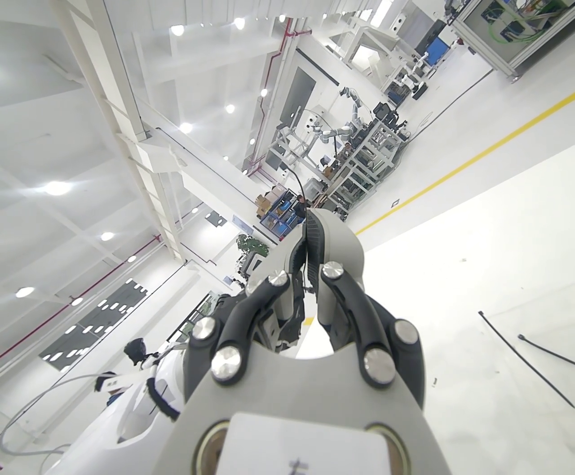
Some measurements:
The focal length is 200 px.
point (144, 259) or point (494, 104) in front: Point (494, 104).
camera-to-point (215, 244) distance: 6.8 metres.
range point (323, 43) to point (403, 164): 4.2 metres.
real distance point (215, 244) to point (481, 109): 7.1 metres.
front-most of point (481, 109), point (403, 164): Point (481, 109).
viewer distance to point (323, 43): 5.3 metres.
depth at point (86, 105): 3.3 metres.
